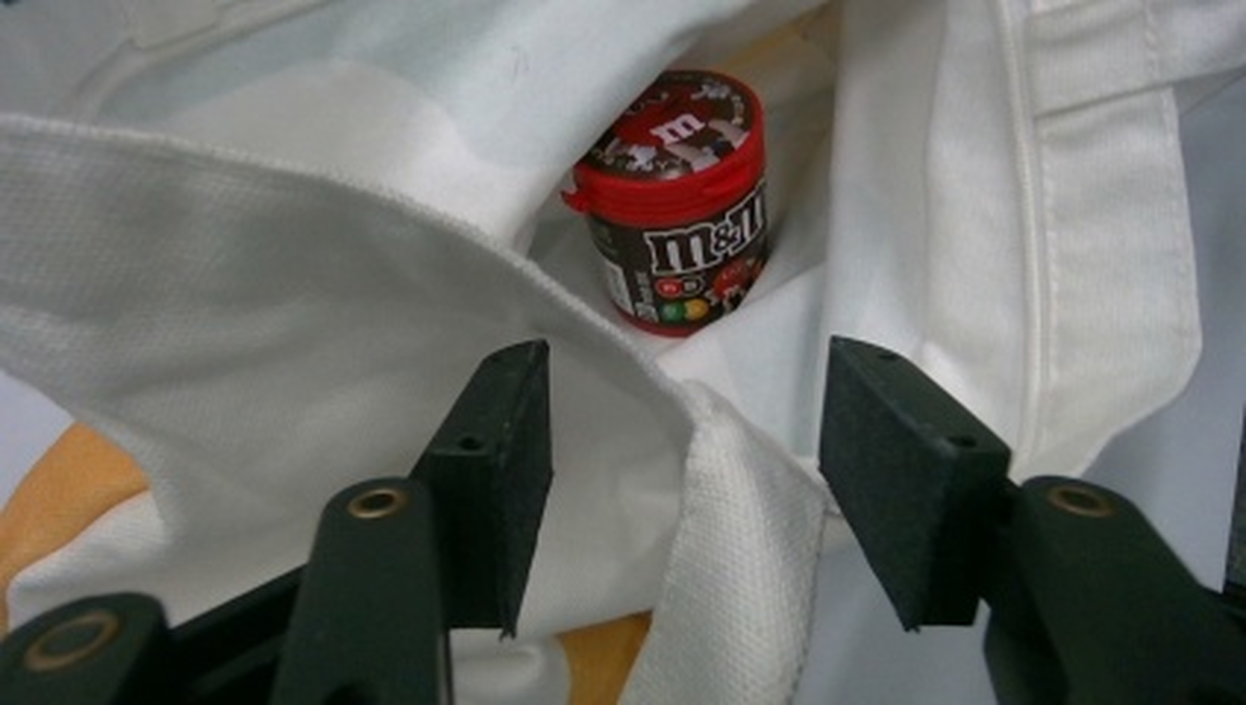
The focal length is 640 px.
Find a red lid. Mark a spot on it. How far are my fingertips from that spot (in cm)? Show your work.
Where the fingertips would meet: pixel (678, 394), depth ≈ 11.4 cm
Red lid: pixel (677, 207), depth ≈ 19.2 cm
Forward = object depth - fingertip depth = 19.2 - 11.4 = 7.8 cm
Right of the fingertips ≈ 0.7 cm
Down from the fingertips ≈ -5.1 cm
Straight-line distance = √(forward² + right² + down²) = √(7.8² + 0.7² + (-5.1)²) = 9.3 cm
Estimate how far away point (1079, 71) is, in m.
0.145
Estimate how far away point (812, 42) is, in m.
0.293
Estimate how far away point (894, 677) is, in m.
0.163
